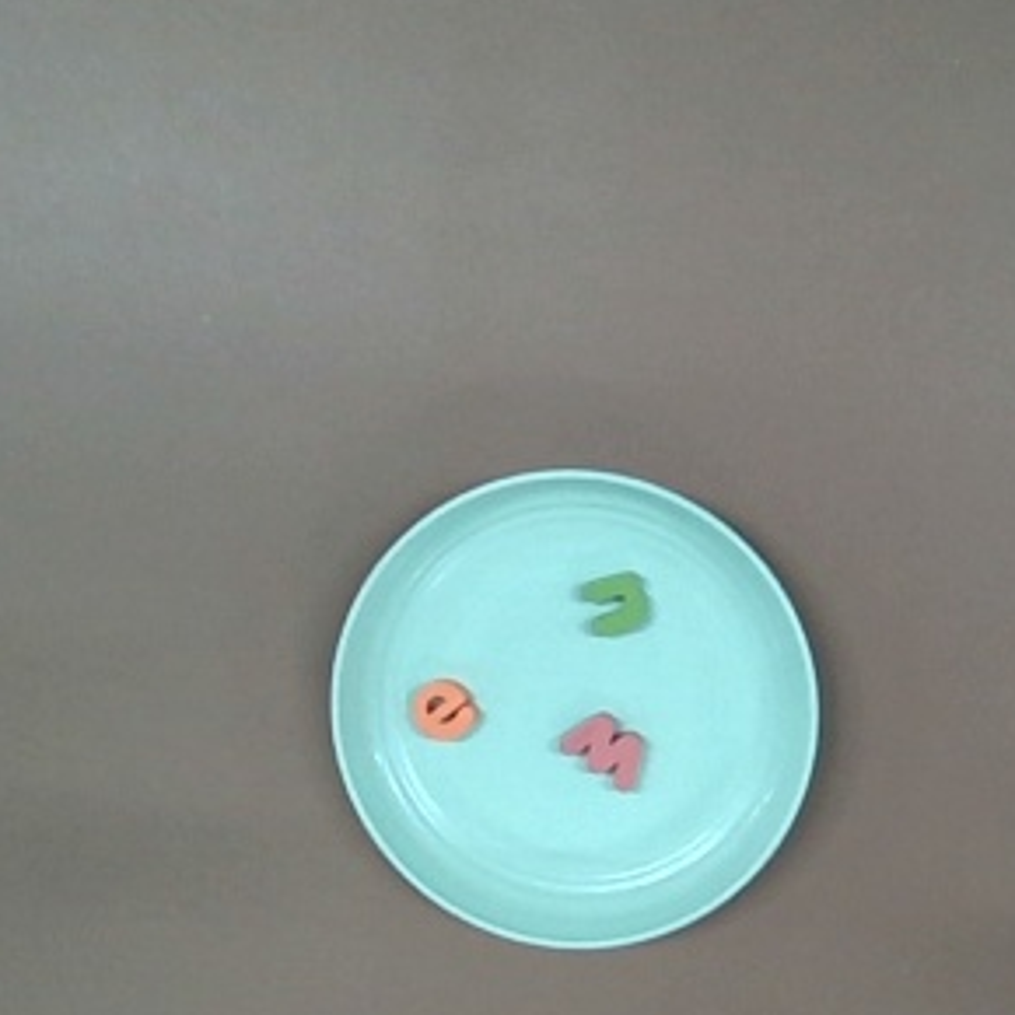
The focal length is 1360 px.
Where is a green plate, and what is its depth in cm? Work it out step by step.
Location: (705, 810)
Edge pixels: (330, 710), (820, 710)
Apparent size = 820 - 330 = 490 px
Real size ~ 20.0 cm
Depth = focal length * real size / apparent size = 1360 * 20.0 / 490 = 55.5 cm
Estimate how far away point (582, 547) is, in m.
0.556
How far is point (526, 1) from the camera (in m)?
0.526
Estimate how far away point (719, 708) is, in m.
0.566
